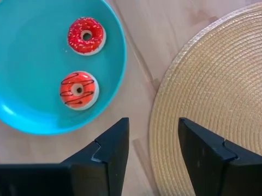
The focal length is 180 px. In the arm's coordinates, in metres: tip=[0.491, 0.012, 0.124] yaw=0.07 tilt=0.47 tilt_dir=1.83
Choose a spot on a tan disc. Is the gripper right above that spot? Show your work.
Tan disc: at (250, 86)
Going straight down, the gripper lands at: (158, 121)
Error right in the image ≈ 0.123 m
Error up in the image ≈ 0.045 m
Image right, in the arm's axes = (cos(yaw), sin(yaw)) = (cos(0.07), sin(0.07)) = (0.998, 0.070)
Image up, in the arm's axes = (-sin(yaw), cos(yaw)) = (-0.070, 0.998)
Move = error right * image right + error up * image up = 0.123 * (0.998, 0.070) + 0.045 * (-0.070, 0.998) = (0.120, 0.054) m
Target = tip + move = (0.491, 0.012) + (0.120, 0.054) = (0.611, 0.066) m
Distance to move = sqrt(0.120^2 + 0.054^2) = 0.132 m
Lined up (within 0.02 m)? 0.132 >= 0.02, so no
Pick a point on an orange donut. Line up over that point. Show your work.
Orange donut: at (79, 89)
Going straight down, the gripper lands at: (158, 121)
Error right in the image ≈ -0.100 m
Error up in the image ≈ 0.041 m
Image right, in the arm's axes = (cos(yaw), sin(yaw)) = (cos(0.07), sin(0.07)) = (0.998, 0.070)
Image up, in the arm's axes = (-sin(yaw), cos(yaw)) = (-0.070, 0.998)
Move = error right * image right + error up * image up = -0.100 * (0.998, 0.070) + 0.041 * (-0.070, 0.998) = (-0.103, 0.034) m
Target = tip + move = (0.491, 0.012) + (-0.103, 0.034) = (0.388, 0.046) m
Distance to move = sqrt((-0.103)^2 + 0.034^2) = 0.108 m
Already lined up (within 0.02 m)? 0.108 >= 0.02, so no
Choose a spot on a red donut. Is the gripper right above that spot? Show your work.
Red donut: at (86, 36)
Going straight down, the gripper lands at: (158, 121)
Error right in the image ≈ -0.094 m
Error up in the image ≈ 0.113 m
Image right, in the arm's axes = (cos(yaw), sin(yaw)) = (cos(0.07), sin(0.07)) = (0.998, 0.070)
Image up, in the arm's axes = (-sin(yaw), cos(yaw)) = (-0.070, 0.998)
Move = error right * image right + error up * image up = -0.094 * (0.998, 0.070) + 0.113 * (-0.070, 0.998) = (-0.102, 0.106) m
Target = tip + move = (0.491, 0.012) + (-0.102, 0.106) = (0.389, 0.118) m
Distance to move = sqrt((-0.102)^2 + 0.106^2) = 0.147 m
Lined up (within 0.02 m)? 0.147 >= 0.02, so no
